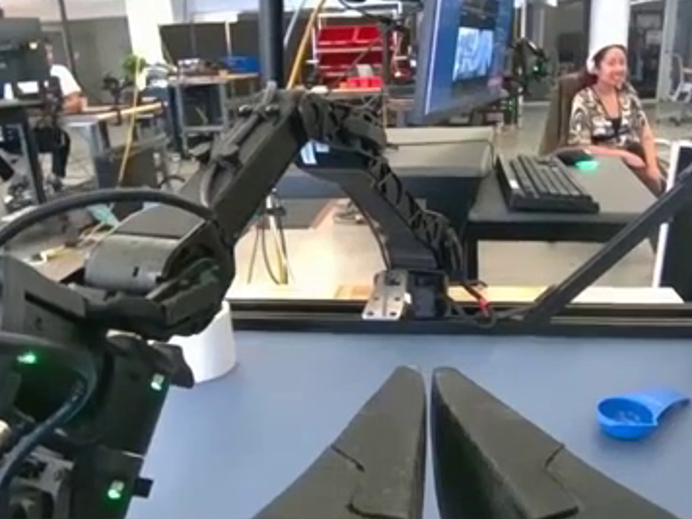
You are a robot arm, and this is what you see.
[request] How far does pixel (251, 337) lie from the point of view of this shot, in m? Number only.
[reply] 0.856
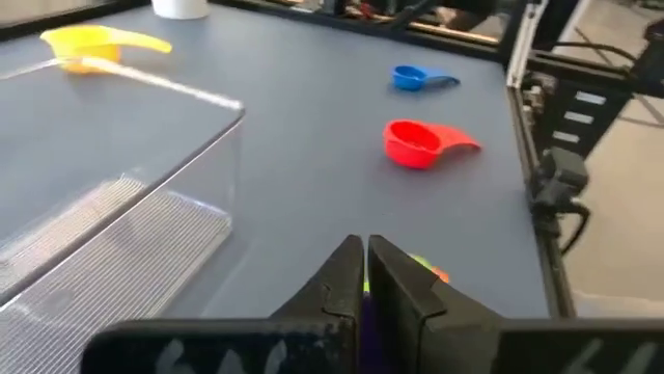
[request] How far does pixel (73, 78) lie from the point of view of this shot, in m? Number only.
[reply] 0.428
